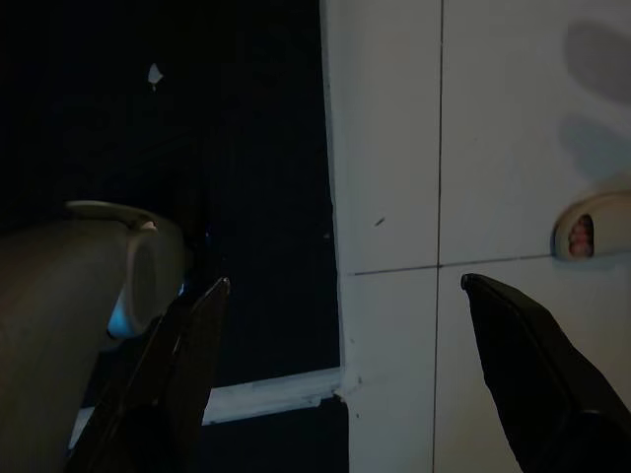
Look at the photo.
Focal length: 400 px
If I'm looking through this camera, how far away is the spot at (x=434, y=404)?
about 74.2 cm

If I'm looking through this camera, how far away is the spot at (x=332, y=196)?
about 62.4 cm

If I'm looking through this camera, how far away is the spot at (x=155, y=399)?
about 6.6 cm

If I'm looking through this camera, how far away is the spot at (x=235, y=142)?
about 57.6 cm

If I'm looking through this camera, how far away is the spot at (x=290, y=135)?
about 58.8 cm

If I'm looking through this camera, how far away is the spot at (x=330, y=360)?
about 68.1 cm

